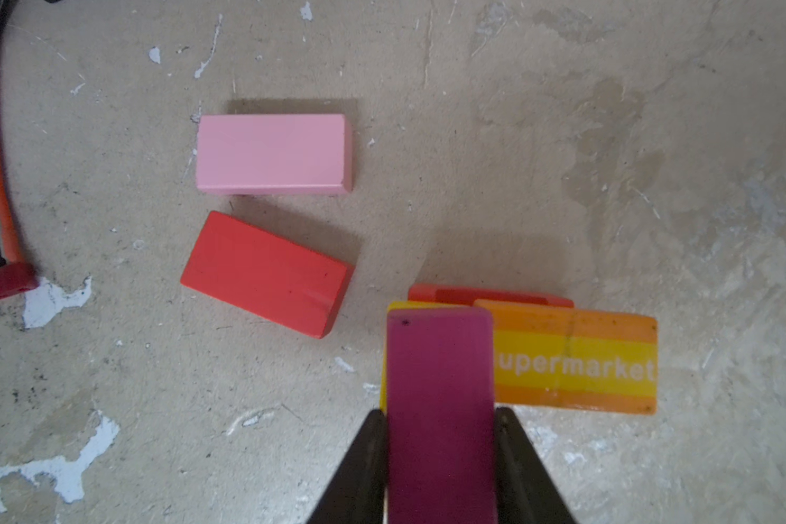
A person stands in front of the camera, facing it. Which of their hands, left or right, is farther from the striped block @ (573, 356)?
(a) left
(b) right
b
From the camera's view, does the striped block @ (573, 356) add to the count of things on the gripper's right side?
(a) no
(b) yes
b
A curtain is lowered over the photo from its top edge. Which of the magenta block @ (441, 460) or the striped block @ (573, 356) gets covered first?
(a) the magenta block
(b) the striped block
b
